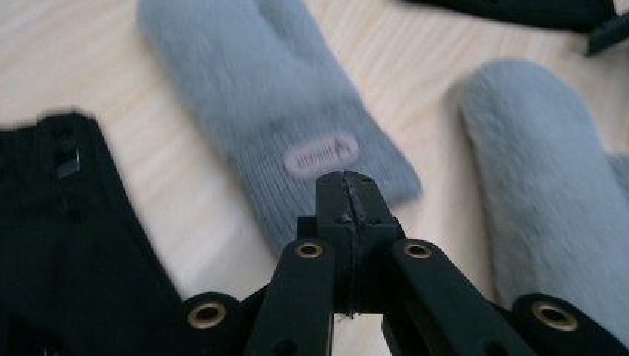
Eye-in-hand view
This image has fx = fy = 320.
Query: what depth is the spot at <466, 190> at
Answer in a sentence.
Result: From where the picture was taken, the spot at <466, 190> is about 18.9 cm away.
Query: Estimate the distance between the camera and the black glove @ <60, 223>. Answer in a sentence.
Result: The black glove @ <60, 223> appears at a camera distance of 15.1 cm.
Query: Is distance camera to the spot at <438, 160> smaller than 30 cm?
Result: Yes
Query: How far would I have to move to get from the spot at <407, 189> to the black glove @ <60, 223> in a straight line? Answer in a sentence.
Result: The 3D distance between the spot at <407, 189> and the black glove @ <60, 223> comes to 17.3 cm.
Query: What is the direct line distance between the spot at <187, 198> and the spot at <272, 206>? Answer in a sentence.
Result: In the real scene, the spot at <187, 198> and the spot at <272, 206> are separated by 4.8 cm, point to point.
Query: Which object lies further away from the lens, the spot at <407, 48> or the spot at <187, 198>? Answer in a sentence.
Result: Ranking the spot at <407, 48> and the spot at <187, 198> by depth, the farther comes out as the spot at <407, 48>.
